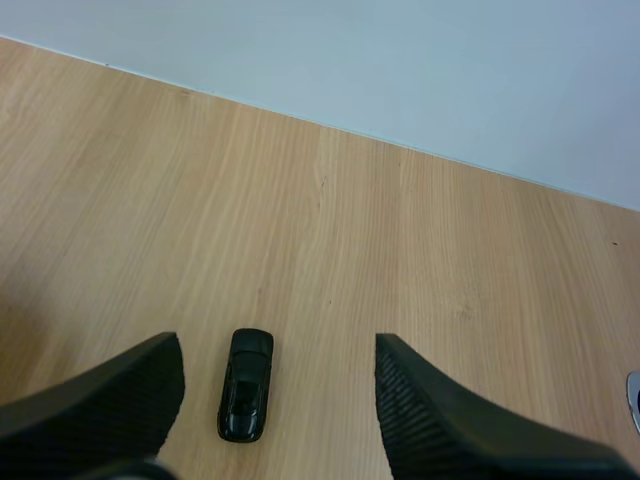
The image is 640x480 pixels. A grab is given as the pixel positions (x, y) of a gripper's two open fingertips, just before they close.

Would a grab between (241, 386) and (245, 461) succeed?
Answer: No

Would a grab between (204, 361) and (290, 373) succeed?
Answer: Yes

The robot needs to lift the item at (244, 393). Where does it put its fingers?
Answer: [[206, 380], [284, 386]]

